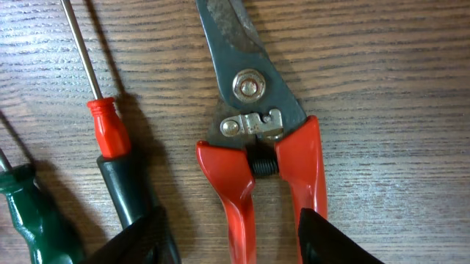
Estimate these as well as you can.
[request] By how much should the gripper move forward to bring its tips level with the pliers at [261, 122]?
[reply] 1.4 centimetres
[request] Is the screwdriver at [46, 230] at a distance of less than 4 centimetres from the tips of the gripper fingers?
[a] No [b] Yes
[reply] a
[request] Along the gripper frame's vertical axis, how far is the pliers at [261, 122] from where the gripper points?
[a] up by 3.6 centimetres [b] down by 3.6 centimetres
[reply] a
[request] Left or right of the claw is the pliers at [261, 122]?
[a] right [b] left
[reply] a
